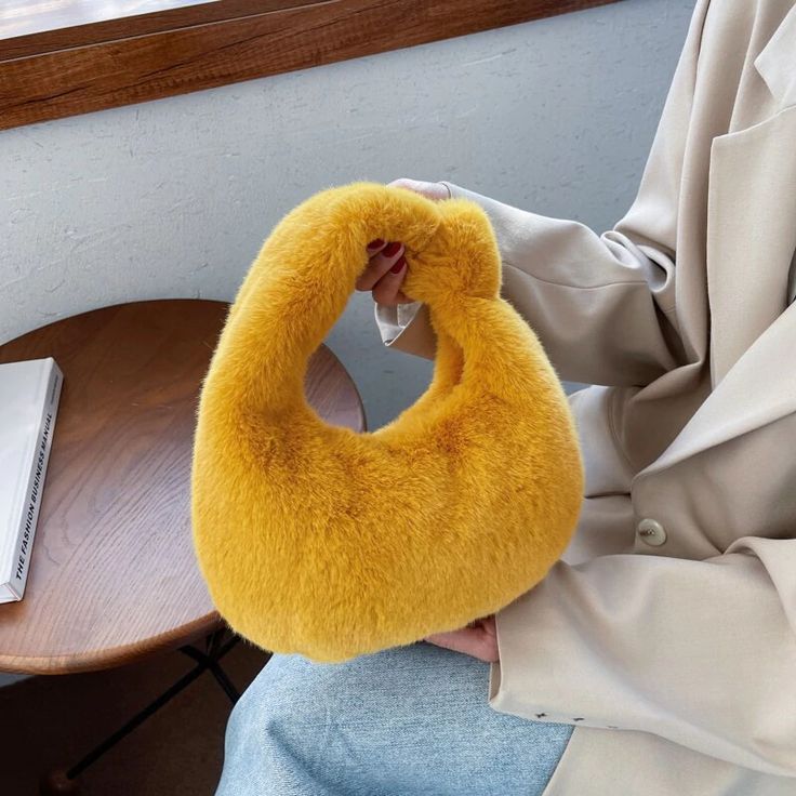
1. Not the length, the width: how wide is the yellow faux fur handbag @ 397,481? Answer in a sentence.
From the image, the width of the yellow faux fur handbag @ 397,481 is estimated at 25.8 cm.
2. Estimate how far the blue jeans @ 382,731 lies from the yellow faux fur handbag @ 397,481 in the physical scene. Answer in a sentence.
The straight-line distance between the yellow faux fur handbag @ 397,481 and the blue jeans @ 382,731 is 23.3 cm.
